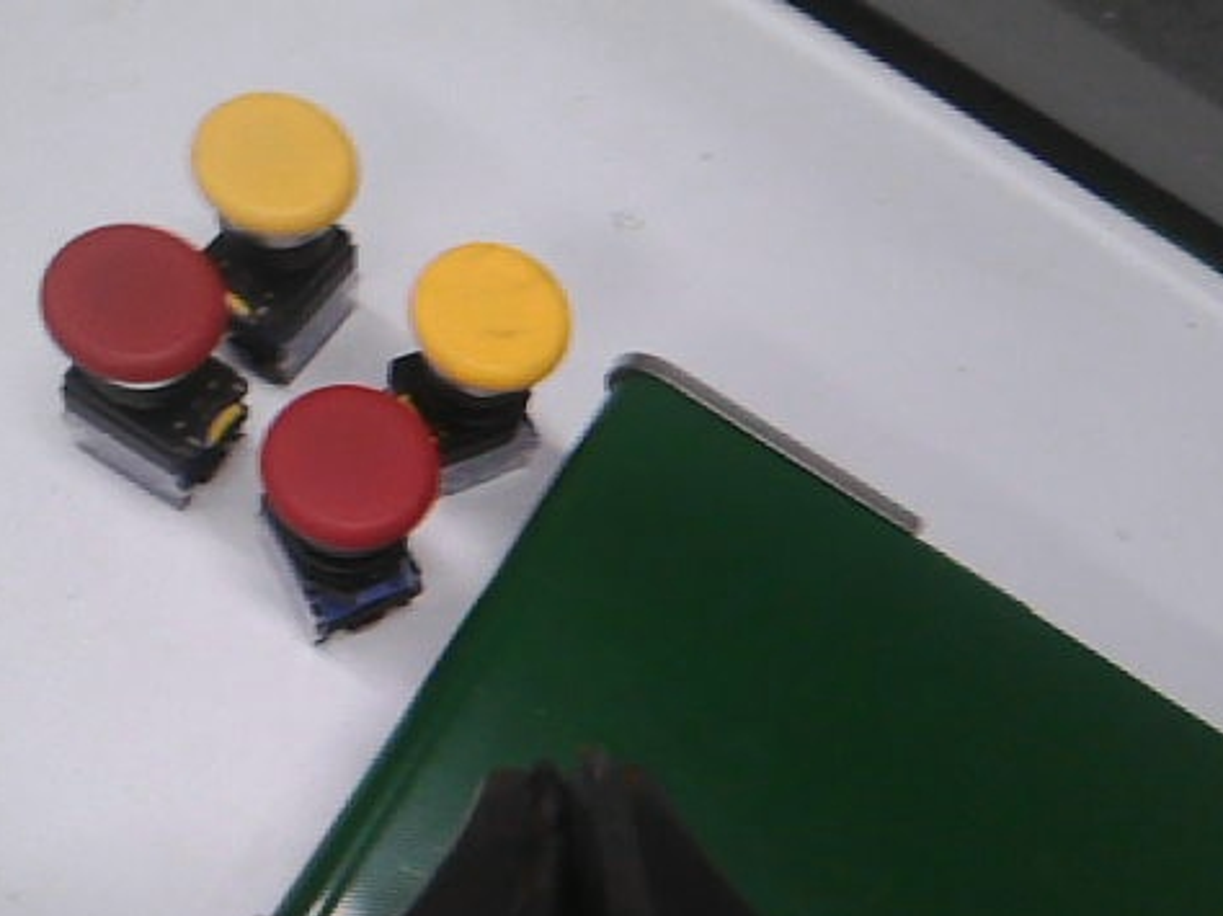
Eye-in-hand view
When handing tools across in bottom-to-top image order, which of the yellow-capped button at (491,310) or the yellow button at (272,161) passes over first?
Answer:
The yellow-capped button.
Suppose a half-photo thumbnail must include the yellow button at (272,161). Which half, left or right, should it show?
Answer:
Left.
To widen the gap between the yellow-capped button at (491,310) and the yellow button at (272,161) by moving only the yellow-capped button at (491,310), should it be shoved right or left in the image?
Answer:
Right.
